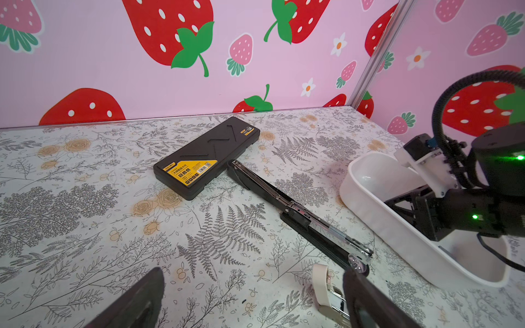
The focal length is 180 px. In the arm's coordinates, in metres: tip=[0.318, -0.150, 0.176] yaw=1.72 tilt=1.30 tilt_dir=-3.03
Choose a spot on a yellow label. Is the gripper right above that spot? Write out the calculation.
Yellow label: at (188, 170)
Going straight down, the gripper lands: below the image
Offset right in the image ~ -0.098 m
Offset up in the image ~ 0.212 m
Image right, in the arm's axes = (cos(yaw), sin(yaw)) = (cos(1.72), sin(1.72)) = (-0.149, 0.989)
Image up, in the arm's axes = (-sin(yaw), cos(yaw)) = (-0.989, -0.149)
Move = offset right * image right + offset up * image up = -0.098 * (-0.149, 0.989) + 0.212 * (-0.989, -0.149) = (-0.195, -0.129) m
Goal = tip + move = (0.318, -0.150) + (-0.195, -0.129) = (0.123, -0.279) m
Length of the move = sqrt((-0.195)**2 + (-0.129)**2) = 0.234 m
Lined up (within 0.02 m)? 0.234 >= 0.02, so no
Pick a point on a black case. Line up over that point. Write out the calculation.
Black case: at (221, 145)
Going straight down, the gripper lands: below the image
Offset right in the image ~ -0.050 m
Offset up in the image ~ 0.294 m
Image right, in the arm's axes = (cos(yaw), sin(yaw)) = (cos(1.72), sin(1.72)) = (-0.149, 0.989)
Image up, in the arm's axes = (-sin(yaw), cos(yaw)) = (-0.989, -0.149)
Move = offset right * image right + offset up * image up = -0.050 * (-0.149, 0.989) + 0.294 * (-0.989, -0.149) = (-0.283, -0.093) m
Goal = tip + move = (0.318, -0.150) + (-0.283, -0.093) = (0.035, -0.243) m
Length of the move = sqrt((-0.283)**2 + (-0.093)**2) = 0.298 m
Lined up to begin with (within 0.02 m)? 0.298 >= 0.02, so no
